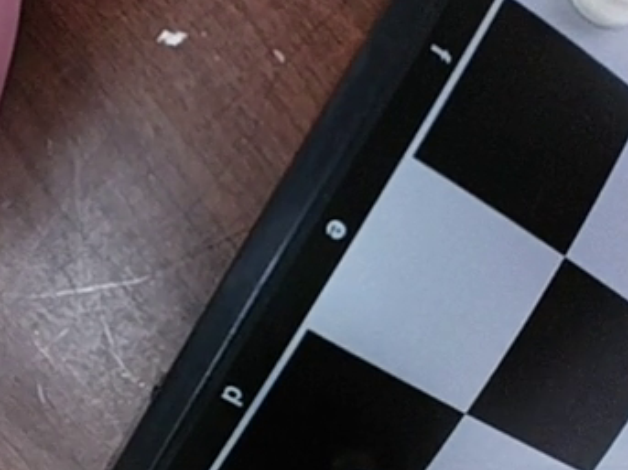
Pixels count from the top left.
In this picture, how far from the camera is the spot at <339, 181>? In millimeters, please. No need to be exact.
The camera is 95 mm from the spot at <339, 181>.
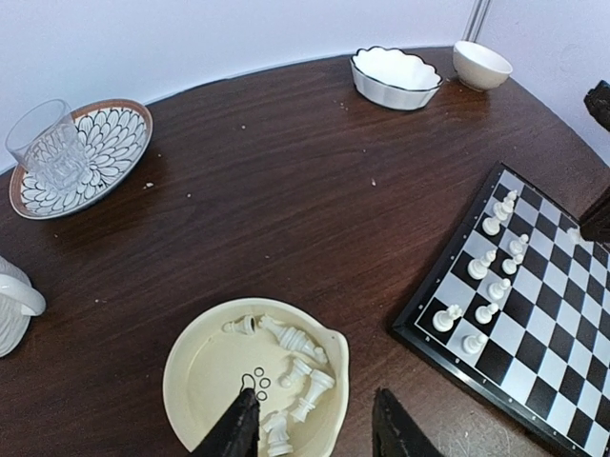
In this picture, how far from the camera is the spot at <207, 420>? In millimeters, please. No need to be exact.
The camera is 200 mm from the spot at <207, 420>.
